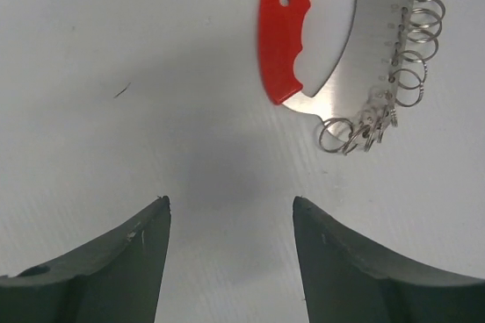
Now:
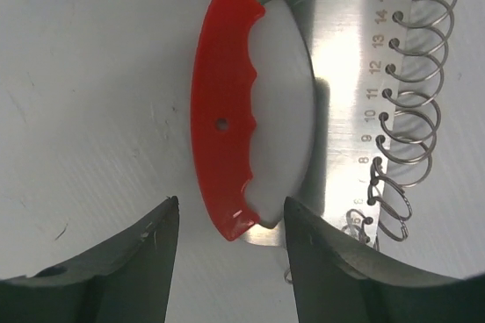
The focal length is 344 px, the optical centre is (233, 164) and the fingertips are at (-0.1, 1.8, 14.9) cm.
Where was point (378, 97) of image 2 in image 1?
out of view
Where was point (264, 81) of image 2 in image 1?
out of view
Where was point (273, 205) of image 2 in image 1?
[315, 78]
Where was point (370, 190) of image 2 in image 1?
[390, 70]
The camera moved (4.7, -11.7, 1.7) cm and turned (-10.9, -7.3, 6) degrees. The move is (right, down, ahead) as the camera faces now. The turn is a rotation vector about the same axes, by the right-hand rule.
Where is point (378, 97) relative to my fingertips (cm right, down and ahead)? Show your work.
Same point in image 1: out of view, so can't triangulate
Depth by eye ≈ 14.8 cm
Right of the camera = (x - centre x) * depth / focal length = (378 - 233) * 14.8 / 344 = 6.2 cm
Down from the camera = (y - centre y) * depth / focal length = (97 - 164) * 14.8 / 344 = -2.9 cm
Offset = (right, down, depth) - fingertips = (6.2, -2.9, 14.8) - (-0.1, 1.8, 14.9) = (6.3, -4.7, -0.1) cm
Would the fingertips close on that exact spot? no
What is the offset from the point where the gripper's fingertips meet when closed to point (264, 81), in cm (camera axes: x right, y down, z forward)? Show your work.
Same point in image 1: out of view, so can't triangulate
Depth by eye ≈ 15.2 cm
Right of the camera = (x - centre x) * depth / focal length = (264 - 233) * 15.2 / 344 = 1.4 cm
Down from the camera = (y - centre y) * depth / focal length = (81 - 164) * 15.2 / 344 = -3.7 cm
Offset = (right, down, depth) - fingertips = (1.4, -3.7, 15.2) - (-0.1, 1.8, 14.9) = (1.5, -5.5, 0.3) cm
Would the fingertips close on that exact spot? no
